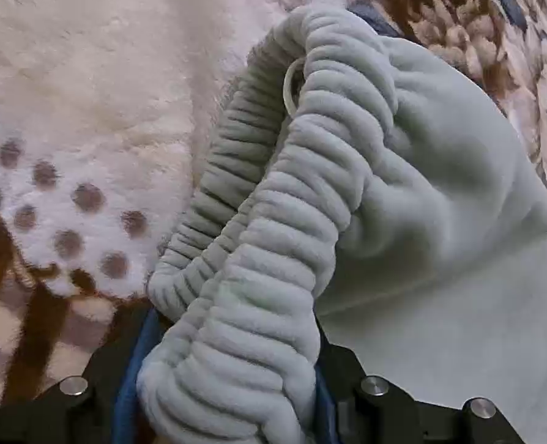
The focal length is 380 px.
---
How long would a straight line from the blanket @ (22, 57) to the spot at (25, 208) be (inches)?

2.4

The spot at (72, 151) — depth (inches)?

5.1

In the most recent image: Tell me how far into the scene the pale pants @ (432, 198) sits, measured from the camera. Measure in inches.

5.0

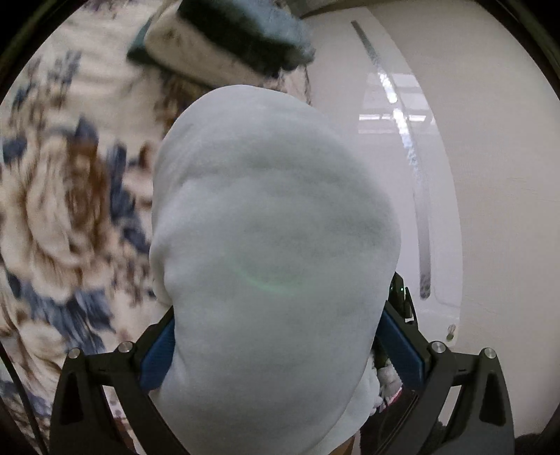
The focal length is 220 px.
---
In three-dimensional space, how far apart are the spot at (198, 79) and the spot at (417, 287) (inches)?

32.0

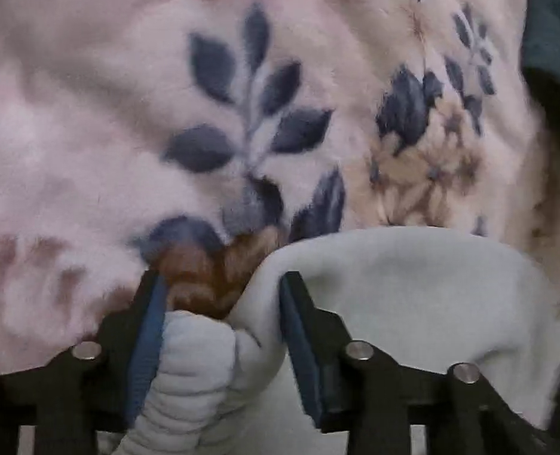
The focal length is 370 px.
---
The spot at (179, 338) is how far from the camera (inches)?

4.0

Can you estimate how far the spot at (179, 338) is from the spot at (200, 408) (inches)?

1.0

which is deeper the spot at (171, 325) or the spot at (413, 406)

spot at (171, 325)

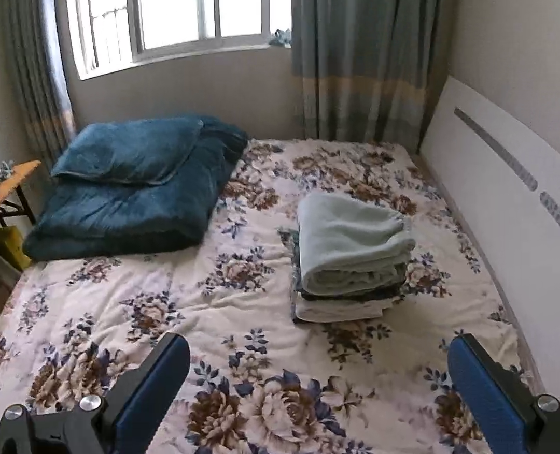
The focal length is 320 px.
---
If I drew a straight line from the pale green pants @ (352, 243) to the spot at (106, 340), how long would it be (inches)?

28.1

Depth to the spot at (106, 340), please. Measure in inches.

30.0

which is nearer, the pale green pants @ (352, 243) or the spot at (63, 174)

pale green pants @ (352, 243)

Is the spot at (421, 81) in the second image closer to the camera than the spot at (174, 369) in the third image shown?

Nope

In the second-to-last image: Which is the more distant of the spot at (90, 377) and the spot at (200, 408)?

spot at (200, 408)

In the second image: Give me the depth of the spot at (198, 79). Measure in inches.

11.2

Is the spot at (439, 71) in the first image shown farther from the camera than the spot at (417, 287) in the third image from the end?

Nope

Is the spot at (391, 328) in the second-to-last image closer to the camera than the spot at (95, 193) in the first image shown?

Nope

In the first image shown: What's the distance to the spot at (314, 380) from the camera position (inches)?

3.8

